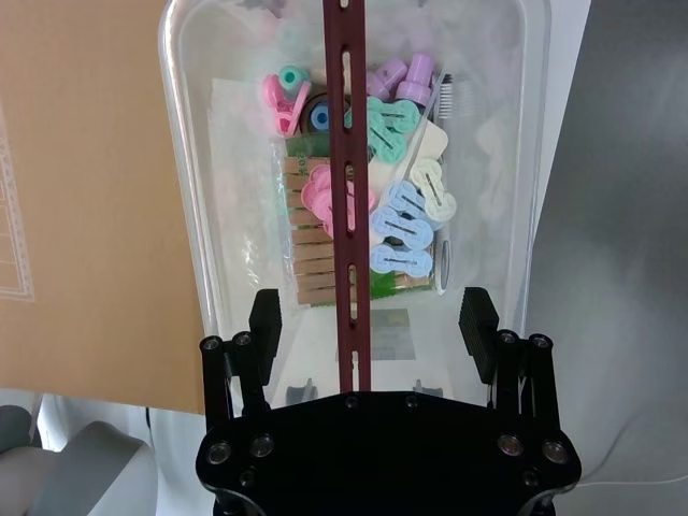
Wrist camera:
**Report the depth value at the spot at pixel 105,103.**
Roughly 41.5cm.

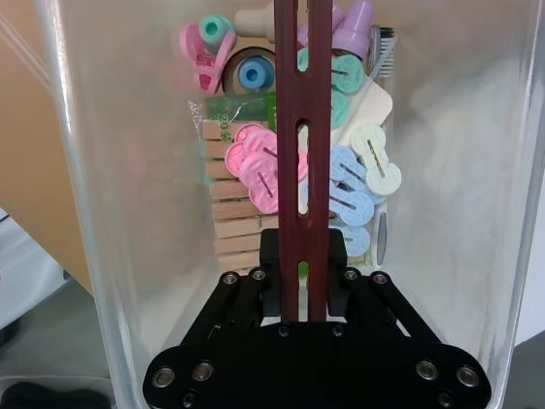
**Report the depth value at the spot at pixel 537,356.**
Roughly 114.2cm.

